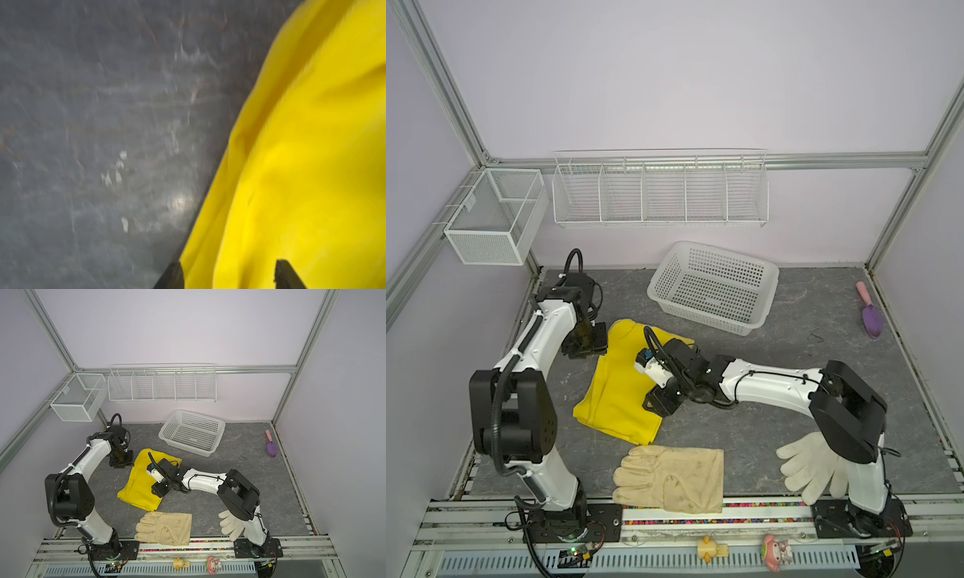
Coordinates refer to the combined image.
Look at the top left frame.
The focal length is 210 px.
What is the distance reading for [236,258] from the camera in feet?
0.580

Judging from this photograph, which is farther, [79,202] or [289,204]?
[79,202]

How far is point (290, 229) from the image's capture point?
0.174 m

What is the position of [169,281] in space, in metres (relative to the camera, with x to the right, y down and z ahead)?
(-0.008, 0.049, 0.080)

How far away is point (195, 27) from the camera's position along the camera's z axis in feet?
0.538

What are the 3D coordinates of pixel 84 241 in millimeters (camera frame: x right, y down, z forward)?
(-109, 94, 228)

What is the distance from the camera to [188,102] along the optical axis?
179 mm

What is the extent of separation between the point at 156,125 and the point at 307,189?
14.0cm

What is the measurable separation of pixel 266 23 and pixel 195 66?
61mm

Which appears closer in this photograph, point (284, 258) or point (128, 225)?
point (284, 258)

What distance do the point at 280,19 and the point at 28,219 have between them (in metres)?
0.285

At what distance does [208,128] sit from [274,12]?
0.096 m

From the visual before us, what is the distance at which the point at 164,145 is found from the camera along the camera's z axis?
7.52 inches

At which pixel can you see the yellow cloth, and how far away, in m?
(359, 152), 0.153 m

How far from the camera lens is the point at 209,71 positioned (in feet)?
0.559

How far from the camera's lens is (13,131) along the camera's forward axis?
205mm

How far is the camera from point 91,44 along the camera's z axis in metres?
0.178
